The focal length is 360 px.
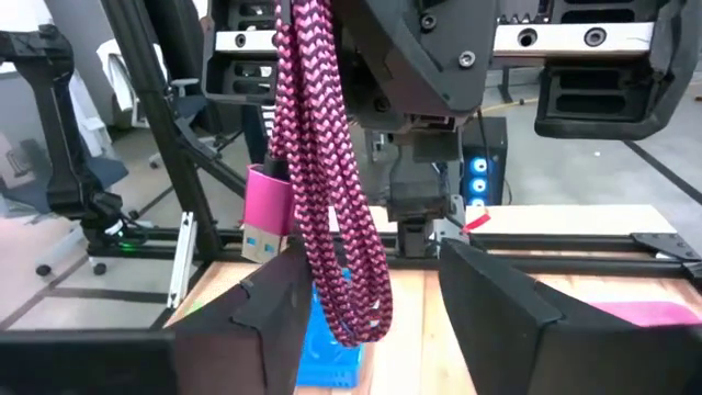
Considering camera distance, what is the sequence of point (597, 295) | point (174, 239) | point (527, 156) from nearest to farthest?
point (597, 295) < point (174, 239) < point (527, 156)

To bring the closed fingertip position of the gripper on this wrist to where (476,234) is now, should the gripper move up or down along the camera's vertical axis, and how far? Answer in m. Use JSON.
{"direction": "down", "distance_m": 0.044}

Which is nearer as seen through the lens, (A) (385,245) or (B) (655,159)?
(A) (385,245)

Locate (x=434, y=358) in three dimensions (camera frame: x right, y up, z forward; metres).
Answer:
(0.103, -0.192, 0.422)

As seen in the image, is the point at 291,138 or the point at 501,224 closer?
the point at 291,138

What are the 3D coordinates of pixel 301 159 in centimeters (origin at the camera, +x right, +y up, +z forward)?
(-1.2, 0.9, 9.0)

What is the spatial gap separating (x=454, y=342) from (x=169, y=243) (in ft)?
1.826

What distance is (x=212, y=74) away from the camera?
0.476 ft

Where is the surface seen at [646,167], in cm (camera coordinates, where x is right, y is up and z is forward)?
(197.3, 19.2, 233.4)

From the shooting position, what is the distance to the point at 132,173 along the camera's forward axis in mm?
3348

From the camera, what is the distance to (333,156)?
0.086 m

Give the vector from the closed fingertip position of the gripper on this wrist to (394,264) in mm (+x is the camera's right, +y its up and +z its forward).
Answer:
(62, -89, 450)

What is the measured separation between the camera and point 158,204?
2.723 meters

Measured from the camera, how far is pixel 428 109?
107mm

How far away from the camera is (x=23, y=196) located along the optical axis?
192.4cm

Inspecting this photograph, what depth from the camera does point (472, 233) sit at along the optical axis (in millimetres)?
597

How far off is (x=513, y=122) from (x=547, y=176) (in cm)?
106.6

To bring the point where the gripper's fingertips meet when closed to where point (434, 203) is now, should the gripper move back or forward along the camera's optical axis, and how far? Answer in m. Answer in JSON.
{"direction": "forward", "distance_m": 0.364}

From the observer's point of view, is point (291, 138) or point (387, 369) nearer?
point (291, 138)

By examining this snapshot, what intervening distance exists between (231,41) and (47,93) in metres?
0.614

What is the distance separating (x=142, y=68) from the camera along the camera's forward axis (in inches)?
18.80

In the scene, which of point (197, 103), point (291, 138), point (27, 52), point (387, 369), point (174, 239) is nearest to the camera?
point (291, 138)

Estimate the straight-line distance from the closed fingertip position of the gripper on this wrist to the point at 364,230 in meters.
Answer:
0.021

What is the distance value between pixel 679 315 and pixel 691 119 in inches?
140.84

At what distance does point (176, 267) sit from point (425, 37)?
1.903ft

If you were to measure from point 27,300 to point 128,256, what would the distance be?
190.8 centimetres

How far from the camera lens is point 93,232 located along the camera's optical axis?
2.213 feet
